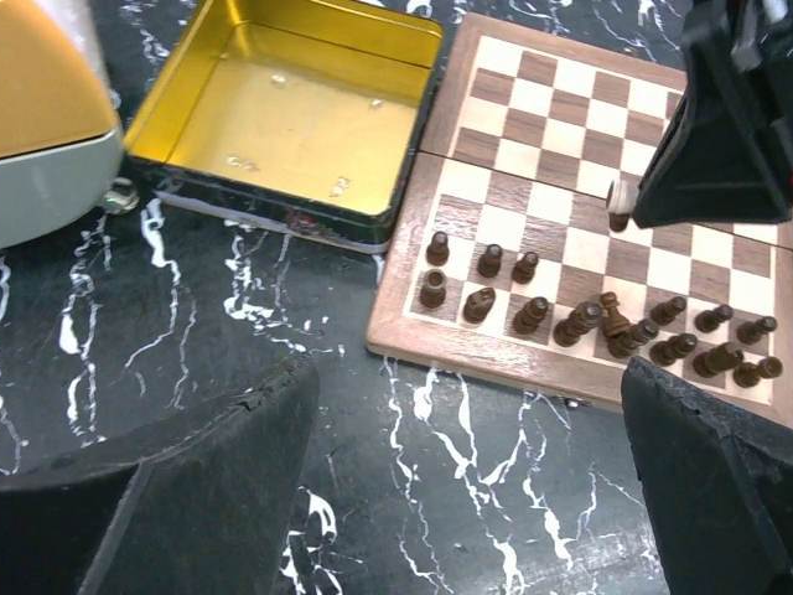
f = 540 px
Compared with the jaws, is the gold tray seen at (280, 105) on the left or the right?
left
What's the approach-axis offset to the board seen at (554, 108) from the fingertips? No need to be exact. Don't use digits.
twenty-nine centimetres
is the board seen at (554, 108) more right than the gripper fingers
yes
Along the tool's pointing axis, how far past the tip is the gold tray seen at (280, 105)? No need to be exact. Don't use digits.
twenty-nine centimetres
